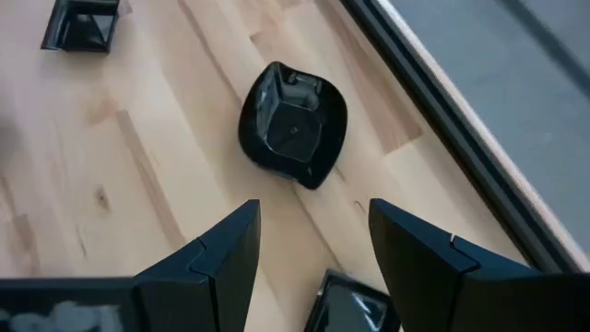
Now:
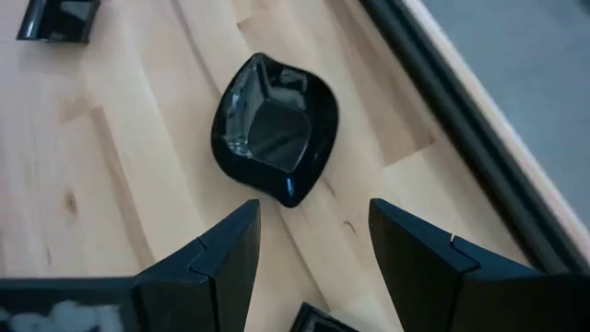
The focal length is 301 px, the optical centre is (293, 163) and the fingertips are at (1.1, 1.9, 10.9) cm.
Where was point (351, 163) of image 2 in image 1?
[356, 153]
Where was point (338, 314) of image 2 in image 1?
[355, 278]
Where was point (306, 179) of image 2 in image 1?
[321, 167]
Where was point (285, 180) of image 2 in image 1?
[306, 167]
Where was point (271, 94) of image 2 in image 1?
[286, 97]
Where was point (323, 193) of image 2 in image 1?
[335, 178]
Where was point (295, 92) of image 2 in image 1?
[309, 95]
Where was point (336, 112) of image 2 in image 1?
[346, 111]
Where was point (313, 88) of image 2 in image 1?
[326, 90]
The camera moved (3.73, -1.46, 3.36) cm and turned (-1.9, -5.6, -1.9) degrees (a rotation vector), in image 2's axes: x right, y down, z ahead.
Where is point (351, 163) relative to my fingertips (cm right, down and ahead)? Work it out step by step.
Match in image 1: (356, 153)
Lens distortion: small
With the camera's turn undone = (356, 153) rotated by (1.9, 5.6, 1.9) degrees = (388, 145)
Disparity in x = 388 − 351 = 37 px
Pixels from centre = 388 − 293 = 95 px
Depth = (focal length × move right − pixels from centre × move ahead) / disparity = (301 × 3.73 − 95 × 3.36) / 37 = (1122.73 − 319.2) / 37 = 803.53 / 37 = 21.7 cm
Right of the camera = (x − centre x) × depth / focal length = (351 − 293) × 21.7 / 301 = 4.2 cm
Down from the camera = (y − centre y) × depth / focal length = (163 − 163) × 21.7 / 301 = 0.0 cm
Offset = (right, down, depth) − fingertips = (4.2, 0.0, 21.7) − (1.1, 1.9, 10.9) = (3.1, -1.9, 10.8) cm
Would closing now pinch that exact spot? no
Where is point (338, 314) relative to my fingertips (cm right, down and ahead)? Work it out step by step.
Match in image 1: (355, 278)
Lens distortion: small
With the camera's turn undone = (355, 278) rotated by (1.9, 5.6, 1.9) degrees = (382, 272)
Disparity in x = 382 − 338 = 44 px
Pixels from centre = 382 − 293 = 89 px
Depth = (focal length × move right − pixels from centre × move ahead) / disparity = (301 × 3.73 − 89 × 3.36) / 44 = (1122.73 − 299.04) / 44 = 823.69 / 44 = 18.7 cm
Right of the camera ≈ 2.9 cm
Down from the camera ≈ 9.5 cm
Offset = (right, down, depth) − fingertips = (2.9, 9.5, 18.7) − (1.1, 1.9, 10.9) = (1.8, 7.6, 7.8) cm
Would closing now pinch that exact spot? no
